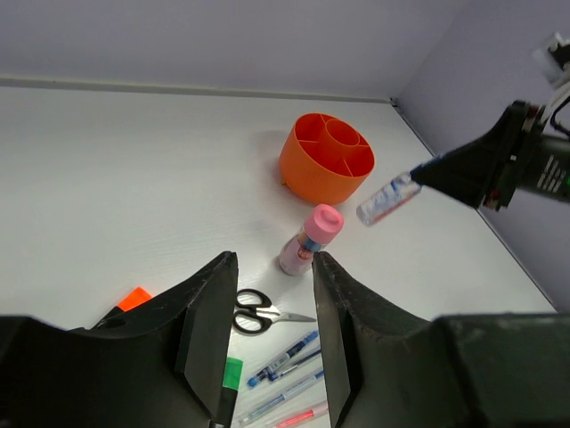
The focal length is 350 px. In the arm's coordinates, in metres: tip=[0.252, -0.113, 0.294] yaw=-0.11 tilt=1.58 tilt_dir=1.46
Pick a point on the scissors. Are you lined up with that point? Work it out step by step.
Scissors: at (262, 312)
Going straight down, the gripper lands at: (180, 401)
Offset right in the image: about 0.083 m
Offset up in the image: about 0.111 m
Image right, in the arm's axes = (cos(yaw), sin(yaw)) = (cos(-0.11), sin(-0.11)) = (0.994, -0.110)
Image up, in the arm's axes = (-sin(yaw), cos(yaw)) = (0.110, 0.994)
Move = offset right * image right + offset up * image up = 0.083 * (0.994, -0.110) + 0.111 * (0.110, 0.994) = (0.095, 0.101) m
Goal = tip + move = (0.252, -0.113) + (0.095, 0.101) = (0.347, -0.012) m
Distance to move = sqrt(0.095^2 + 0.101^2) = 0.139 m
Lined up (within 0.02 m)? 0.139 >= 0.02, so no
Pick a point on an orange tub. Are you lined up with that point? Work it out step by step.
Orange tub: at (325, 160)
Going straight down, the gripper lands at: (180, 401)
Offset right in the image: about 0.153 m
Offset up in the image: about 0.346 m
Image right, in the arm's axes = (cos(yaw), sin(yaw)) = (cos(-0.11), sin(-0.11)) = (0.994, -0.110)
Image up, in the arm's axes = (-sin(yaw), cos(yaw)) = (0.110, 0.994)
Move = offset right * image right + offset up * image up = 0.153 * (0.994, -0.110) + 0.346 * (0.110, 0.994) = (0.190, 0.327) m
Goal = tip + move = (0.252, -0.113) + (0.190, 0.327) = (0.442, 0.214) m
Distance to move = sqrt(0.190^2 + 0.327^2) = 0.378 m
Lined up (within 0.02 m)? 0.378 >= 0.02, so no
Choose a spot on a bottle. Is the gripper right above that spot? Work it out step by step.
Bottle: at (323, 225)
Going straight down, the gripper lands at: (180, 401)
Offset right in the image: about 0.118 m
Offset up in the image: about 0.174 m
Image right, in the arm's axes = (cos(yaw), sin(yaw)) = (cos(-0.11), sin(-0.11)) = (0.994, -0.110)
Image up, in the arm's axes = (-sin(yaw), cos(yaw)) = (0.110, 0.994)
Move = offset right * image right + offset up * image up = 0.118 * (0.994, -0.110) + 0.174 * (0.110, 0.994) = (0.136, 0.160) m
Goal = tip + move = (0.252, -0.113) + (0.136, 0.160) = (0.388, 0.047) m
Distance to move = sqrt(0.136^2 + 0.160^2) = 0.210 m
Lined up (within 0.02 m)? 0.210 >= 0.02, so no
